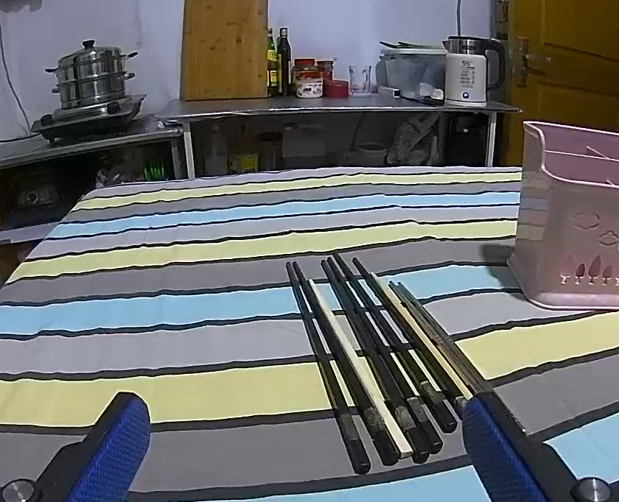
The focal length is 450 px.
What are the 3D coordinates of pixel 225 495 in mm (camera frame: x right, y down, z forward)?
(-41, 119, 196)

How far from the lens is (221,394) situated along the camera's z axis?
0.263 meters

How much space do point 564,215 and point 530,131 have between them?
85 mm

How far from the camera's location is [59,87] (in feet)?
4.081

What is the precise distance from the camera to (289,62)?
1.595 m

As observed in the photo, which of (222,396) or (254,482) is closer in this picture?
(254,482)

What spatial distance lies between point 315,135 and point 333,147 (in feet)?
0.319

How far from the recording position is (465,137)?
1669 mm

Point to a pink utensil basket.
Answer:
[597,230]

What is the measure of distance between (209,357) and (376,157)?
1506 mm

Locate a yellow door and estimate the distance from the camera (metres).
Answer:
[564, 39], 1.417 metres

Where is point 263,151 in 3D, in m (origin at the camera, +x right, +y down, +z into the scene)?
(-0.170, -0.370, 1.645)

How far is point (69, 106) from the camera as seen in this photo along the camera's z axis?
125.9 cm

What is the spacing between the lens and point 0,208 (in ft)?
4.164

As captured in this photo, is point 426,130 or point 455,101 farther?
point 426,130

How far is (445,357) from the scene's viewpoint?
0.945 feet

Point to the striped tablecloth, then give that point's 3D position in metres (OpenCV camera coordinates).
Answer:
(203, 348), at (-0.074, 0.068, 0.305)

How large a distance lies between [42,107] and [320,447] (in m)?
1.801

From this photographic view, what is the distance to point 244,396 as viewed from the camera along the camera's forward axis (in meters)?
0.262

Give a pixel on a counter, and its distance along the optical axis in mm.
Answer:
(329,109), 1291 mm
